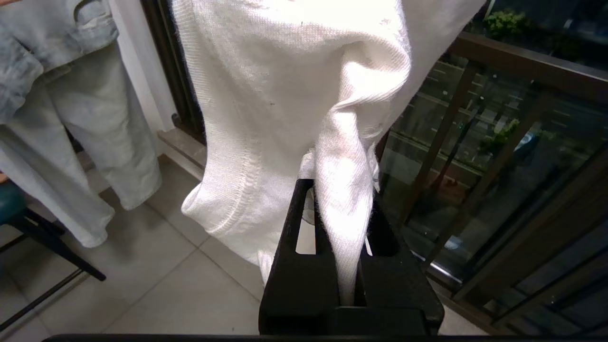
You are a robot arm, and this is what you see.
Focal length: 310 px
Q1. the depth at point (x=78, y=126)?
A1. Roughly 750 mm from the viewpoint.

Q2. In terms of depth, which comes first from the camera: point (x=122, y=127) or point (x=198, y=147)?
A2. Going with point (x=122, y=127).

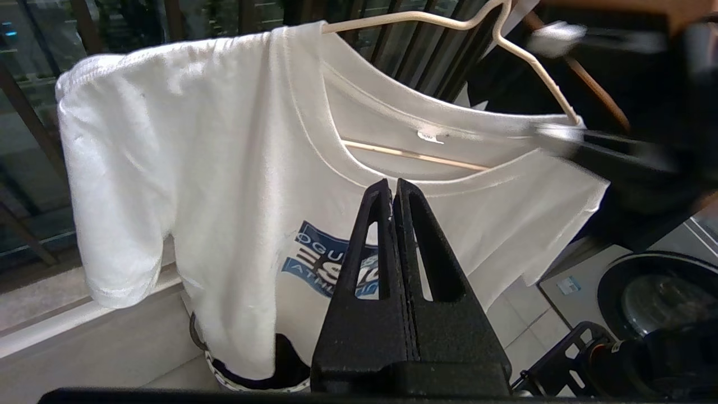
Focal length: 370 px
Q3. the depth at point (x=183, y=381)?
A3. Roughly 998 mm from the viewpoint.

Q4. In terms of depth, which comes first from the camera: point (x=426, y=152) or point (x=80, y=296)?
A4. Going with point (x=426, y=152).

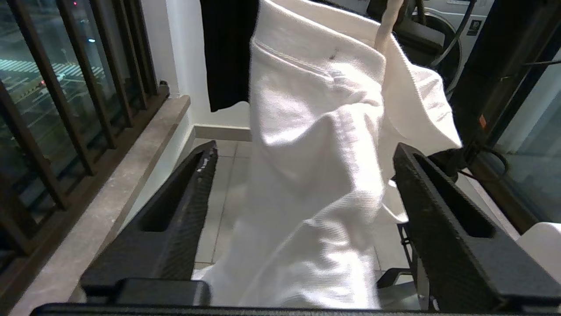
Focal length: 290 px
Q5. the depth at point (x=222, y=169)?
A5. Roughly 1271 mm from the viewpoint.

Q6. In terms of depth, which comes first from the camera: point (x=241, y=157) or point (x=469, y=109)?
A6. Going with point (x=469, y=109).

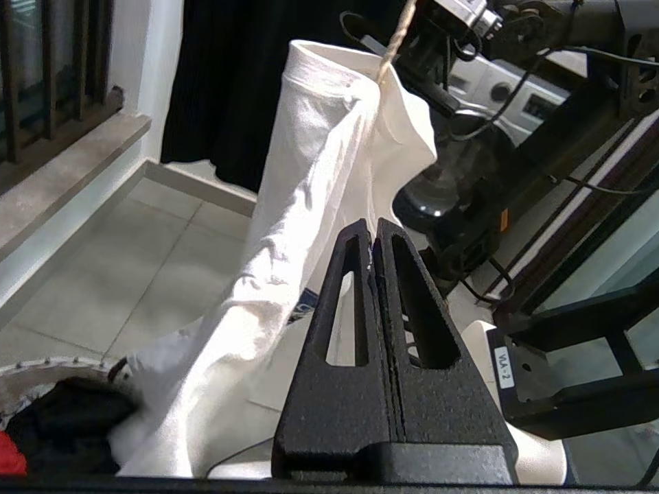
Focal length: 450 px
Q7. the depth at point (x=521, y=256)?
A7. Roughly 1535 mm from the viewpoint.

Q8. In terms of depth, which comes first from the camera: point (x=539, y=379) or point (x=498, y=222)?
A8. Going with point (x=539, y=379).

